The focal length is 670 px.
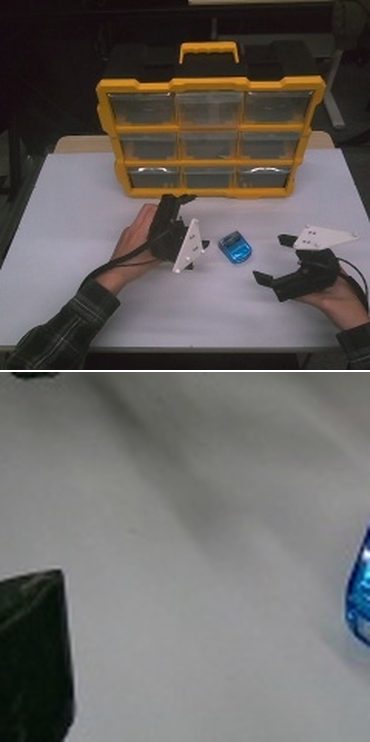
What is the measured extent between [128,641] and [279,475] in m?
0.08

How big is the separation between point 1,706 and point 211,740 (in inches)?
4.26

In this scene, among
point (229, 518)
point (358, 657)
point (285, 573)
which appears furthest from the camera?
point (229, 518)

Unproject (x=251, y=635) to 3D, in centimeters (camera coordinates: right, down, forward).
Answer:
(2.0, 2.3, 19.5)

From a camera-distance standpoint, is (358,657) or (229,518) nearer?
(358,657)

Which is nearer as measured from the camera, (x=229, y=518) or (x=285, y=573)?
(x=285, y=573)

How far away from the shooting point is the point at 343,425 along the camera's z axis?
0.25 meters

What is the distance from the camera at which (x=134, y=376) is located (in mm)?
301

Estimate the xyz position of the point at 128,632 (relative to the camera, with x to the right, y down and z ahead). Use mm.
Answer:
(-16, 22, 207)

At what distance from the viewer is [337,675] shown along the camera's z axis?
179mm

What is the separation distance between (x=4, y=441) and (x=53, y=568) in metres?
0.08

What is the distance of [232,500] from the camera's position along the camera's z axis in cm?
23.4

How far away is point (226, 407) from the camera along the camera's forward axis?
0.27 m

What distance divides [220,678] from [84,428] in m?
0.14

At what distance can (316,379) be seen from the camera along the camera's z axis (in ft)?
0.89

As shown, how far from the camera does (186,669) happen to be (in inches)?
7.59

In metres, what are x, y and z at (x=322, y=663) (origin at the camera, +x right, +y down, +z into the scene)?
(0.038, 0.029, 0.182)

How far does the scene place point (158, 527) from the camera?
0.766ft

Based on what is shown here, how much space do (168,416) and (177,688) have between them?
0.13m

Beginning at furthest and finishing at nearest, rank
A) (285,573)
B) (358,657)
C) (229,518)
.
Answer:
(229,518)
(285,573)
(358,657)

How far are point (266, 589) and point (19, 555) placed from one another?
0.283 ft

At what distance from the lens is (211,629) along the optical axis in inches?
7.87
